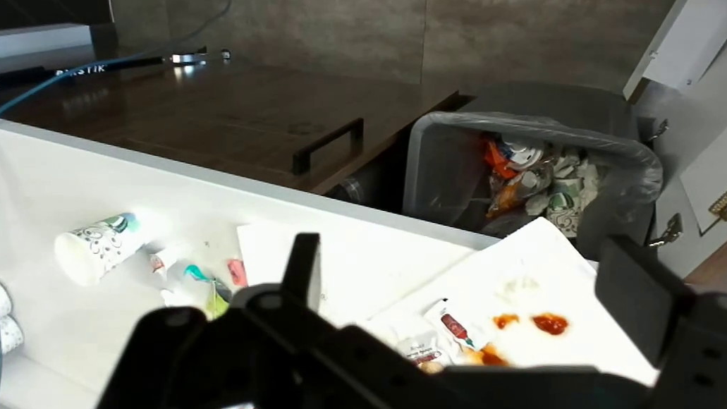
Euclidean the bin at pixel [444, 160]–the sauce-spotted napkin at pixel [553, 286]:
44.8 centimetres
lens-to-surface at [206, 107] distance:
109.3 centimetres
the surface at [353, 9]–the surface at [39, 144] distance:
87.8 centimetres
